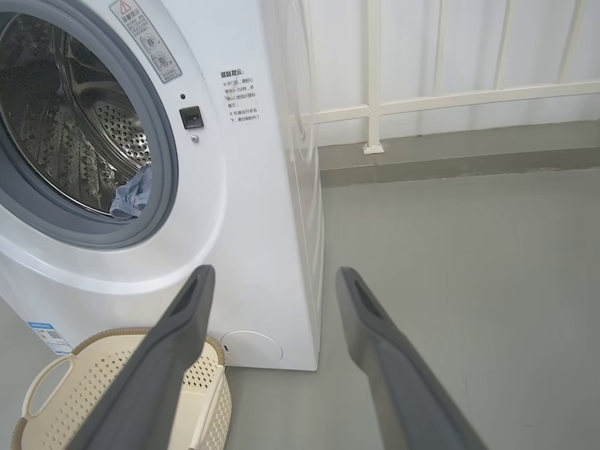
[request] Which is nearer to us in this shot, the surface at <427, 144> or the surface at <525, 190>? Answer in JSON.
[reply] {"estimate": "surface at <525, 190>"}
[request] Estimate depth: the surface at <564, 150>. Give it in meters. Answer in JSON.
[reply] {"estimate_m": 0.993}
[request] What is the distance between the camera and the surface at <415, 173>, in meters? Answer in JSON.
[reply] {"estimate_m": 1.059}
